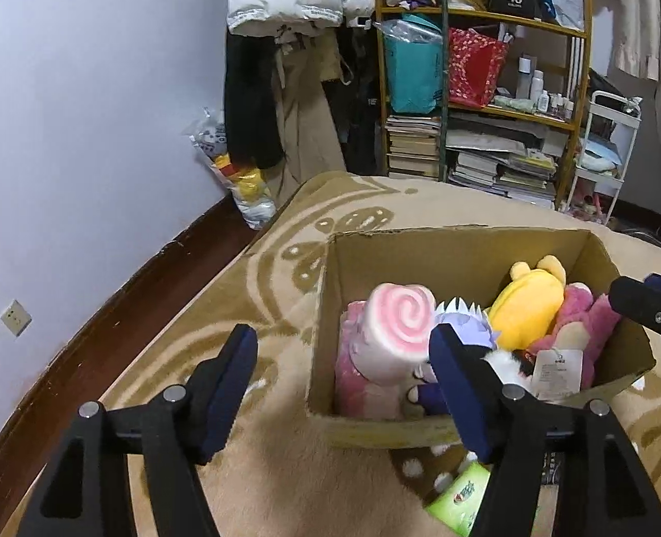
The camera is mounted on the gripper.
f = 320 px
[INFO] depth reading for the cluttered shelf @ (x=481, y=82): 0.77 m.
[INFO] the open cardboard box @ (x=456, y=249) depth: 0.24 m.
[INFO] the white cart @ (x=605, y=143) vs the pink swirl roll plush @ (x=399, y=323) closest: The pink swirl roll plush.
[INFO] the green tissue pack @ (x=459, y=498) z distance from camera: 0.17 m.
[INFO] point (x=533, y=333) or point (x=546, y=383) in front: Point (x=546, y=383).
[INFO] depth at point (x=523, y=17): 0.57 m.
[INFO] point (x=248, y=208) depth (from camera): 1.14 m.
